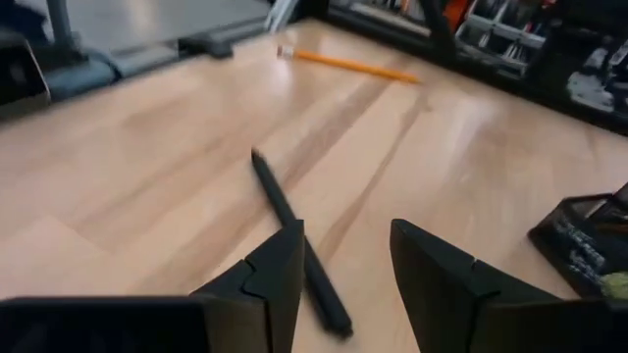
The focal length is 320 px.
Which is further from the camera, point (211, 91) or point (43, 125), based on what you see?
point (211, 91)

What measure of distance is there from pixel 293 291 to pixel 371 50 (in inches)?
17.46

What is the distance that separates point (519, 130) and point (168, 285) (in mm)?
385

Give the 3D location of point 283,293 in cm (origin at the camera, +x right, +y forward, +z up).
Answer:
(-0.7, 7.1, -2.6)

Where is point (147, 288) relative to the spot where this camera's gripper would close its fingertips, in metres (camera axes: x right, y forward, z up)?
(-0.091, 0.041, -0.034)

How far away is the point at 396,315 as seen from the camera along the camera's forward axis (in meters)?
0.165

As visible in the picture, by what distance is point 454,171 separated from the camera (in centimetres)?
27.5

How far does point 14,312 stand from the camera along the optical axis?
0.035 meters

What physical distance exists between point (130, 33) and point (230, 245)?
309 millimetres

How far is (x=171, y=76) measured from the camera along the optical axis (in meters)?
0.298

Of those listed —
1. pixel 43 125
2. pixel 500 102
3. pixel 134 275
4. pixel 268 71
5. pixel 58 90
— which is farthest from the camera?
pixel 500 102

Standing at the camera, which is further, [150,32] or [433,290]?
[150,32]

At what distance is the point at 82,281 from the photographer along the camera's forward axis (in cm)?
14.6

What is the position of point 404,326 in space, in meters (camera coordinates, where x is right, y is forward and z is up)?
(0.046, 0.162, -0.076)

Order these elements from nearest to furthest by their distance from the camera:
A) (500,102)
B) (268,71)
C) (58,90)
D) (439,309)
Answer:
(439,309) < (58,90) < (268,71) < (500,102)

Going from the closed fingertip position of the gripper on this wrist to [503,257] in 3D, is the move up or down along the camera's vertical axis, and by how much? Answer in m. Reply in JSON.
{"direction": "down", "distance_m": 0.035}

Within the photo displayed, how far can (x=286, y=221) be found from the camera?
0.631ft

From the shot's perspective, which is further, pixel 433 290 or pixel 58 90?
pixel 58 90

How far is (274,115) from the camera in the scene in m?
0.283

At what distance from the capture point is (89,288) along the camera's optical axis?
0.475 feet

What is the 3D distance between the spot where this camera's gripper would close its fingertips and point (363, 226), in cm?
10.0

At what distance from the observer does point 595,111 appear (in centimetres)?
40.7

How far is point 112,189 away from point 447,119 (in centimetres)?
31.8

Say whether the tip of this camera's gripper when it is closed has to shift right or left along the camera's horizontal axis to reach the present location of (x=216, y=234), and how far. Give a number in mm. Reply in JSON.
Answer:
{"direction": "left", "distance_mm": 67}

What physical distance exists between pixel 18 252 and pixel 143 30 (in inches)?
11.81

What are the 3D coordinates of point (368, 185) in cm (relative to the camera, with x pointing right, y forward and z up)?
(4.0, 23.8, -0.6)

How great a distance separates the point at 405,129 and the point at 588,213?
0.508ft
